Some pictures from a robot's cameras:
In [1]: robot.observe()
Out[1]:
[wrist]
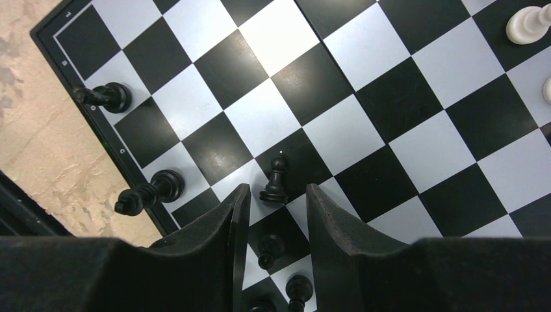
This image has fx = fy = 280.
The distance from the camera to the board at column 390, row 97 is 0.143m.
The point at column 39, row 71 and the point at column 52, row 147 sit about 0.052m from each other.
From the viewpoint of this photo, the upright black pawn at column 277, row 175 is 0.152m away.
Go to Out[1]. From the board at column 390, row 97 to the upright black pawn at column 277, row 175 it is 0.070m.
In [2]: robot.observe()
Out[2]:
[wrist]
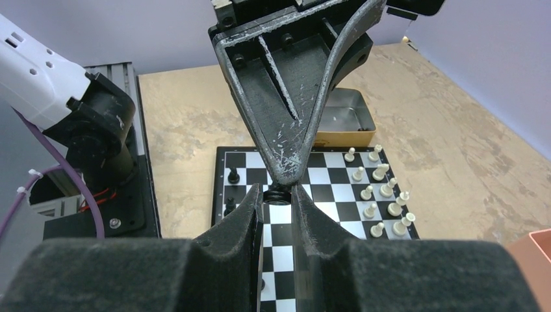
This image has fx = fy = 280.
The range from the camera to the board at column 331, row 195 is 0.416m.
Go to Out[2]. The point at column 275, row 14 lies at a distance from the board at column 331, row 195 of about 0.304m.
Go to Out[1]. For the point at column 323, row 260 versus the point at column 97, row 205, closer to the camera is the point at column 323, row 260.
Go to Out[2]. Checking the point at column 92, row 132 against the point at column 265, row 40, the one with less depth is the point at column 265, row 40.
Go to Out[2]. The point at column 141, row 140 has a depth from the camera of 0.460m.
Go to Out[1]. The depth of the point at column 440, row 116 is 0.141m.
